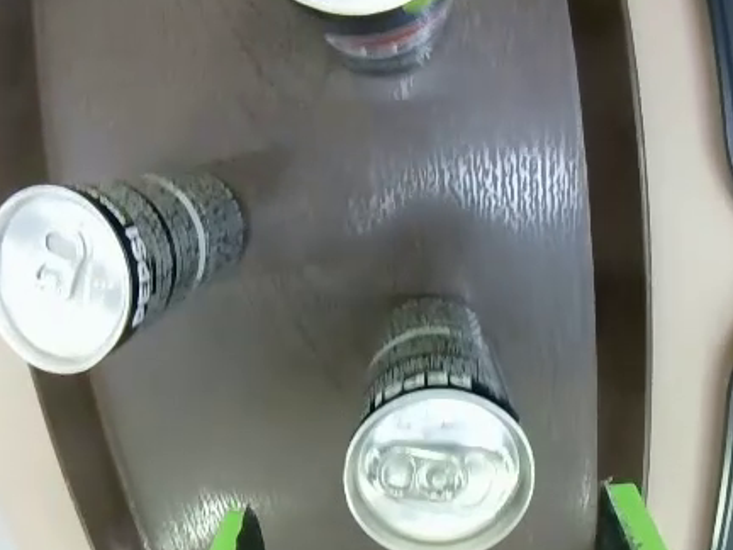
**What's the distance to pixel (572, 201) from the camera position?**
about 25.4 cm

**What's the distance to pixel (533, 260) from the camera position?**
about 26.1 cm

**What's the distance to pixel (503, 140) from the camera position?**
about 25.2 cm

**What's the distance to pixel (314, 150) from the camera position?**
about 26.0 cm

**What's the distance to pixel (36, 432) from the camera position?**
about 30.7 cm

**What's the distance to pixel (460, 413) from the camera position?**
about 15.3 cm

